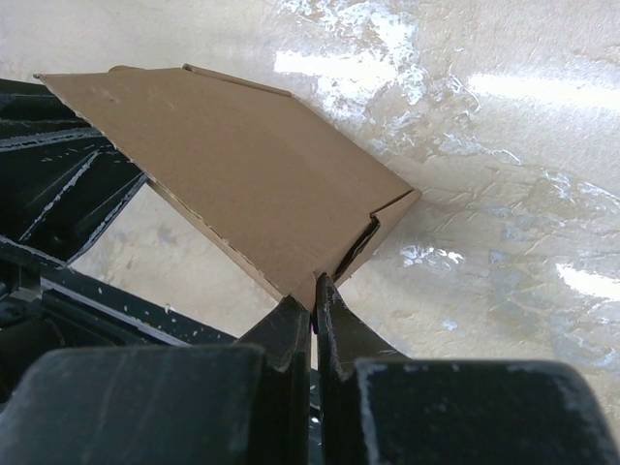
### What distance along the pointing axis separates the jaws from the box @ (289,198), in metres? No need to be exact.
Roughly 0.02m

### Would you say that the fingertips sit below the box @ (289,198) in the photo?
Yes

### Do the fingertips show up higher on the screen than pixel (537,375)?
Yes

